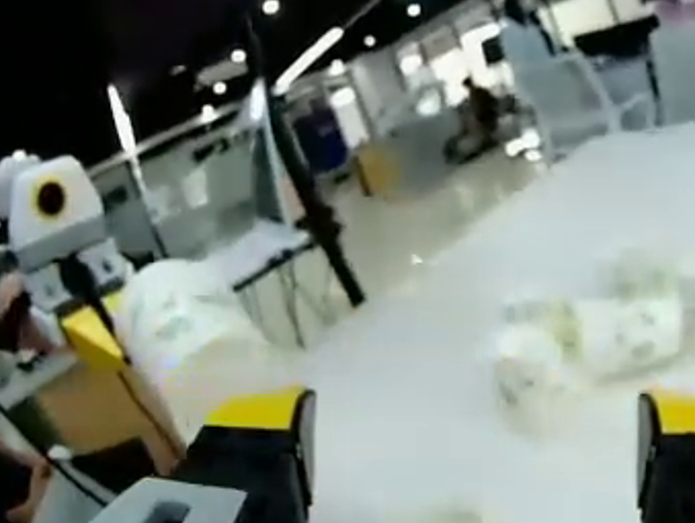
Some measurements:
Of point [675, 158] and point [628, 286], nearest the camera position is point [628, 286].
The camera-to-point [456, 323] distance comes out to 0.53 meters.
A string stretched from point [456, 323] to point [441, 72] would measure 5.34 meters.
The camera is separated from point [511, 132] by 5.11 meters.
